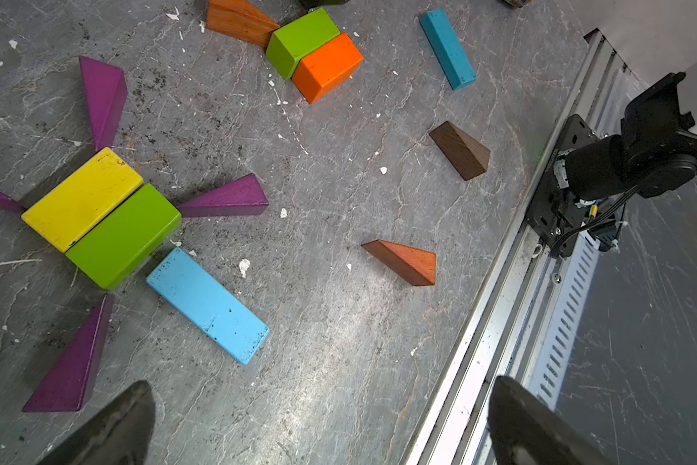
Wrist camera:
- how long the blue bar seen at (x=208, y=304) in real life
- 3.4 inches
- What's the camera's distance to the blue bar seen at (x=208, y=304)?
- 9.0 inches
